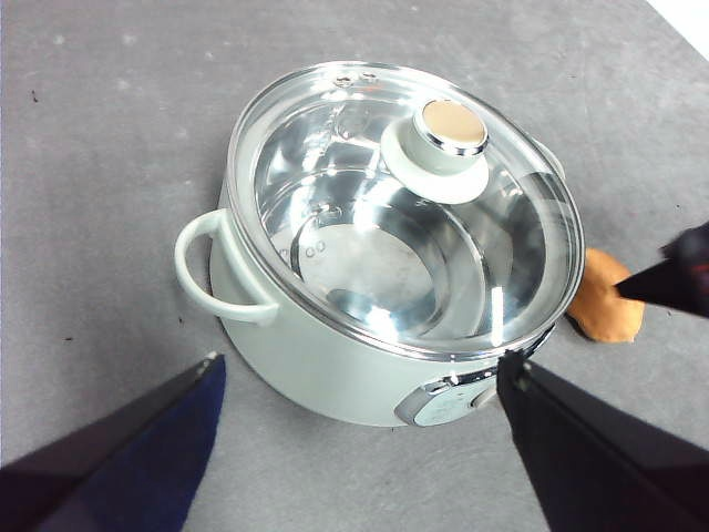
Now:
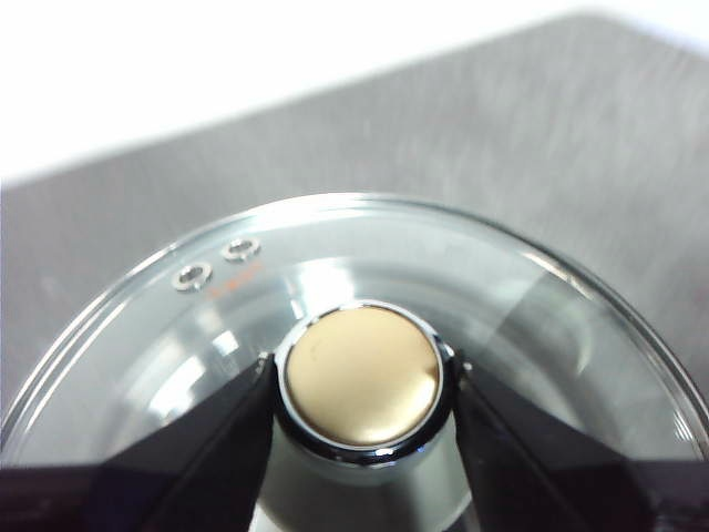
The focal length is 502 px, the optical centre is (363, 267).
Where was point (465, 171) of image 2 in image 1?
[487, 75]
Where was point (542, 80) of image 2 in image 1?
[567, 24]
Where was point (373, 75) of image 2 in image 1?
out of view
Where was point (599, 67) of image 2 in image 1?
[615, 30]
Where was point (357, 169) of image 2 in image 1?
[400, 42]
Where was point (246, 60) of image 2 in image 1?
out of view
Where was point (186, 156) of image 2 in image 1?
out of view
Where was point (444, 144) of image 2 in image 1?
[476, 48]
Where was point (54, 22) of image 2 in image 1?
out of view
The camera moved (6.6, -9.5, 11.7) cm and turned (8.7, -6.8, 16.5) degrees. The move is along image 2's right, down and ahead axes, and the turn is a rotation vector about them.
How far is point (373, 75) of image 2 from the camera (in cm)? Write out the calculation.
Match in image 1: out of view, so can't triangulate
Depth by eye ~ 75.7 cm
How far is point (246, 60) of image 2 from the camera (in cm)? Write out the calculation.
Match in image 1: out of view, so can't triangulate
Depth by eye ~ 65.2 cm
